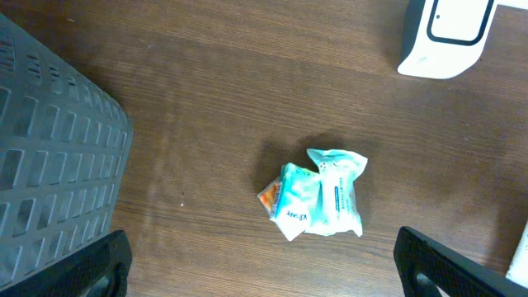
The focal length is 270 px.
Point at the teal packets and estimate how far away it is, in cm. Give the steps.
Position in the image: (322, 202)
Edge pixels: (336, 232), (337, 149)
Apparent size = √((337 - 336)² + (232 - 149)²) = 83 px
True size ≈ 10.9 cm
Depth = focal length × true size / apparent size = 270 × 10.9 / 83 = 35.5 cm
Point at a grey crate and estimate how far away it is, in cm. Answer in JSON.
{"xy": [49, 165], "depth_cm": 21.7}
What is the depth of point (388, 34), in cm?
41.2
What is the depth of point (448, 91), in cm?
40.6
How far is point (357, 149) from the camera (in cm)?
39.6
